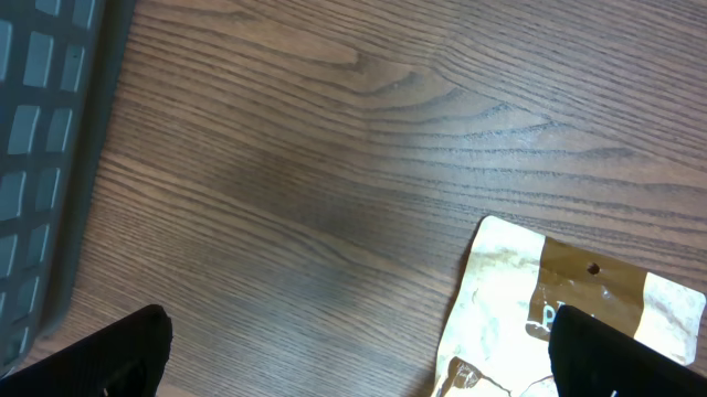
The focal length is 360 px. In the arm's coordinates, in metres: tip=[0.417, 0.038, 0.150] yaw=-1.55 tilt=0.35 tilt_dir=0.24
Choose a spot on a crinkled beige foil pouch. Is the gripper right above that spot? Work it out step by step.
Crinkled beige foil pouch: pixel (531, 275)
Spot straight below the gripper: (372, 222)
Gap right in the picture ~ 0.110 m
Gap up in the picture ~ -0.034 m
Picture right, in the arm's axes = (cos(yaw), sin(yaw)) = (cos(-1.55), sin(-1.55)) = (0.021, -1.000)
Picture up, in the arm's axes = (-sin(yaw), cos(yaw)) = (1.000, 0.021)
Move = gap right * picture right + gap up * picture up = 0.110 * (0.021, -1.000) + (-0.034) * (1.000, 0.021) = (-0.032, -0.111) m
New position = tip + move = (0.417, 0.038) + (-0.032, -0.111) = (0.385, -0.073) m
Distance to move = sqrt((-0.032)**2 + (-0.111)**2) = 0.116 m
Lined up (within 0.02 m)? 0.116 >= 0.02, so no
